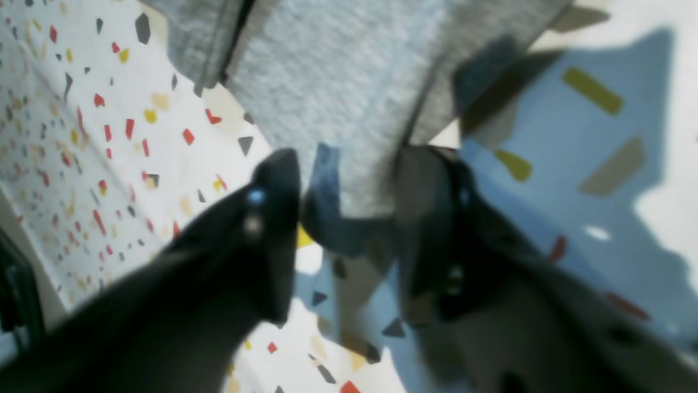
The camera's distance to pixel (x=667, y=110) comes out to 7.3 cm.
From where the picture was taken, pixel (x=614, y=169) is about 8.1 cm away.
A string stretched from pixel (x=127, y=236) to pixel (x=667, y=110) would measure 26.3 cm.
Looking at pixel (x=669, y=104) and pixel (x=127, y=236), the one further back is pixel (x=127, y=236).
From the lens, pixel (x=524, y=57) is about 8.4 cm away.
Looking through the camera, pixel (x=665, y=91) is about 7.3 cm away.
The depth of pixel (x=513, y=88) is 8.8 cm.
Taking depth into account, pixel (x=513, y=88) and pixel (x=669, y=104) are 2.8 cm apart.
